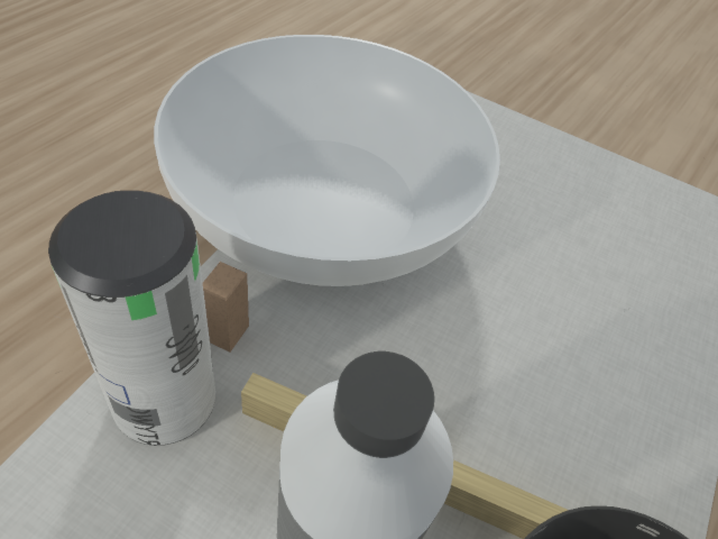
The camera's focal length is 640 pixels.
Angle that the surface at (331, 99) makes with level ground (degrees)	47 deg
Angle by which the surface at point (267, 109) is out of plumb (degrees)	47 deg
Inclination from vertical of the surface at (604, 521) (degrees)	0 deg
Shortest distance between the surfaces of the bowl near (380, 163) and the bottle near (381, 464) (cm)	9 centimetres
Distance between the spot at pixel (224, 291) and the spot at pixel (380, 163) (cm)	19 centimetres
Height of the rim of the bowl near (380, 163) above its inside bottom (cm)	6 centimetres
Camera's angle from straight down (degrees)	40 deg
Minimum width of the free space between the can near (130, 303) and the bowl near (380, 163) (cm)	4 centimetres
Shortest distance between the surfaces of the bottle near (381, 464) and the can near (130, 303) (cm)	6 centimetres
